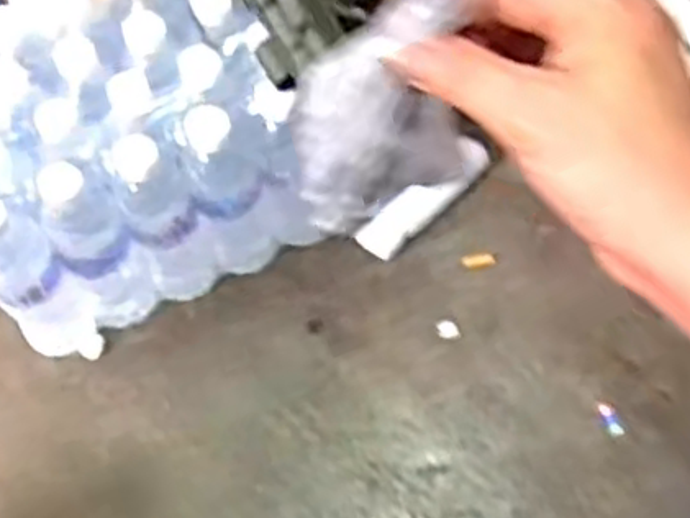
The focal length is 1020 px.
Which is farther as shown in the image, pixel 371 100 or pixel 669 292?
pixel 371 100

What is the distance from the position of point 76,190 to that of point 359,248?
299 millimetres

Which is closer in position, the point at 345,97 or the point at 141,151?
the point at 345,97

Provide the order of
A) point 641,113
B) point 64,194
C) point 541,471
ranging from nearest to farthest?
1. point 641,113
2. point 64,194
3. point 541,471

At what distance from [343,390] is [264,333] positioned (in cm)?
9.2

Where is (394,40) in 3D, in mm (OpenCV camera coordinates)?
(18, -80, 369)

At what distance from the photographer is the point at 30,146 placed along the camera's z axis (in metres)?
0.857

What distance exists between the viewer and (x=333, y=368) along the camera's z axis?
3.047ft

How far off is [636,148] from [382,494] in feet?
1.935

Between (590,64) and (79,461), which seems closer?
(590,64)

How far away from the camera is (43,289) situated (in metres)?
0.840

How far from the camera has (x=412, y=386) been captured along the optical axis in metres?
0.920

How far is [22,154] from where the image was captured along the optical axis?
0.858 meters

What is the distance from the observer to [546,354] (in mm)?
922

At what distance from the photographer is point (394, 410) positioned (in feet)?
2.980

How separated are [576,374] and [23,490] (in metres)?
0.496

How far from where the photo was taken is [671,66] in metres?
0.332

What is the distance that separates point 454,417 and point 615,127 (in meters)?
0.601

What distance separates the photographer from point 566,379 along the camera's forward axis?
91.0cm

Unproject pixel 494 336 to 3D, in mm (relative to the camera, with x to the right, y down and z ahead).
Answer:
(137, 71, 936)

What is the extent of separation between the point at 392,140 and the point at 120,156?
0.438 meters

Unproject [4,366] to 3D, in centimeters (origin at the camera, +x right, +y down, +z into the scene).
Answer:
(-31.9, 10.0, 94.8)

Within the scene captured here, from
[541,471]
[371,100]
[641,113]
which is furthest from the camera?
[541,471]
